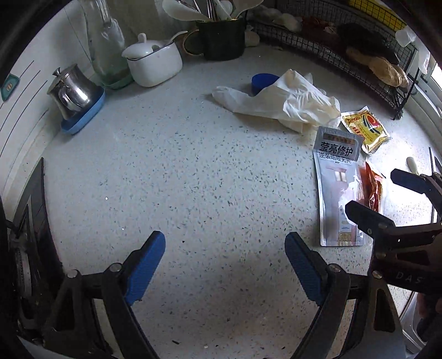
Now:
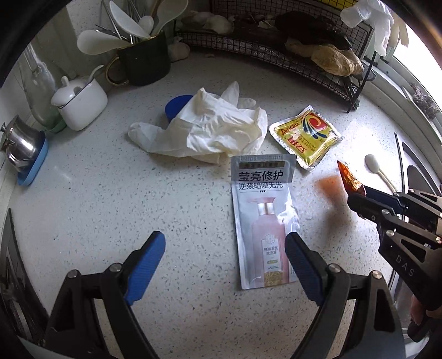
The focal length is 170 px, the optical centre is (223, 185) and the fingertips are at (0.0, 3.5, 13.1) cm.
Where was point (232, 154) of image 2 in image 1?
[318, 125]
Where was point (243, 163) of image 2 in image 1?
[326, 134]
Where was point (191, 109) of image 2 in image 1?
[284, 82]
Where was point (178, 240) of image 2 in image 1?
[266, 191]
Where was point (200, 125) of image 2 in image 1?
[295, 95]
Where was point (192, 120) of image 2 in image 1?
[288, 90]
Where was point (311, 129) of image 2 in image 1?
[369, 125]
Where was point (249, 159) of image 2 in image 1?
[331, 132]
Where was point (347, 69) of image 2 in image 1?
[396, 81]
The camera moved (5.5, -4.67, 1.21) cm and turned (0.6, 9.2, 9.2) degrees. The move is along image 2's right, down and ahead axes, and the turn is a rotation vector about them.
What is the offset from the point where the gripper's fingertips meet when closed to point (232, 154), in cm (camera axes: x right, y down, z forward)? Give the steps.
Match in image 1: (318, 125)
Lens distortion: too large to triangulate
Depth ≈ 15.1 cm
Right of the camera = (x − centre x) × depth / focal length = (232 − 223) × 15.1 / 170 = 0.8 cm
Down from the camera = (y − centre y) × depth / focal length = (154 − 185) × 15.1 / 170 = -2.8 cm
Offset = (right, down, depth) − fingertips = (0.8, -2.8, 15.1) − (0.0, 3.5, 13.1) = (0.8, -6.3, 2.0) cm
Would closing now pinch that exact spot? no
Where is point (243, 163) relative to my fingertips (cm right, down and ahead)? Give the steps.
Match in image 1: (326, 134)
Lens distortion: too large to triangulate
Depth ≈ 15.0 cm
Right of the camera = (x − centre x) × depth / focal length = (243 − 223) × 15.0 / 170 = 1.8 cm
Down from the camera = (y − centre y) × depth / focal length = (163 − 185) × 15.0 / 170 = -1.9 cm
Offset = (right, down, depth) − fingertips = (1.8, -1.9, 15.0) − (0.0, 3.5, 13.1) = (1.8, -5.4, 1.9) cm
Would closing now pinch that exact spot? no
